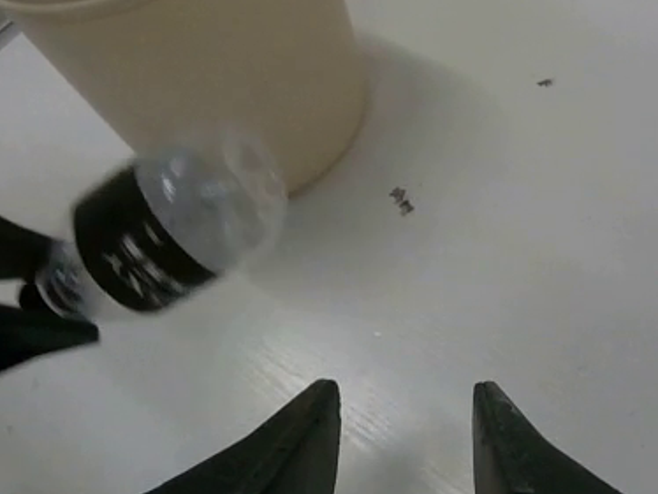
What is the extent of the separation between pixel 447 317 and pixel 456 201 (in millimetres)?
106

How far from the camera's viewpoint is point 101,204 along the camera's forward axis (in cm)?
30.3

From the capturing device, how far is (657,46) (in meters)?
0.587

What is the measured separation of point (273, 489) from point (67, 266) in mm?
251

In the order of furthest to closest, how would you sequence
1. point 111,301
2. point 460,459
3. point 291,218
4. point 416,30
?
point 416,30, point 291,218, point 460,459, point 111,301

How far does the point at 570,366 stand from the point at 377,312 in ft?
0.502

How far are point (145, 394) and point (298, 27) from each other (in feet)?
0.989

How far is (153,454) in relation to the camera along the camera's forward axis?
1.734 ft

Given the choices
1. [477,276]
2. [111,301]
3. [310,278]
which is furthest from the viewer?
[310,278]

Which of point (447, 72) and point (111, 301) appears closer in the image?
point (111, 301)

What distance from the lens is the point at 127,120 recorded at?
53.0 centimetres

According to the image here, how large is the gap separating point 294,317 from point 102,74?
0.710 ft

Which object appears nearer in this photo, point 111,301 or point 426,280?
point 111,301

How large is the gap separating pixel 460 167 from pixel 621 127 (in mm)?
138

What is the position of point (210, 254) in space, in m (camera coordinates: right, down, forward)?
(-0.049, 0.004, 0.301)

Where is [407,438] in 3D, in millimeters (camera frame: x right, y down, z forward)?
(55, 134, 472)

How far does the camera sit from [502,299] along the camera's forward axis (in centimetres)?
50.6

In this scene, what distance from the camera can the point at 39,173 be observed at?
0.735m

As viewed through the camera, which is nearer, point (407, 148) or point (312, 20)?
point (312, 20)

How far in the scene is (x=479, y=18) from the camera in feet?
2.195

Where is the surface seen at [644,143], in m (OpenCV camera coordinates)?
(0.257, -0.086, 0.540)

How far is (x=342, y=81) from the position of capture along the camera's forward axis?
0.583 metres

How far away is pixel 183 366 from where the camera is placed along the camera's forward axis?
561 millimetres
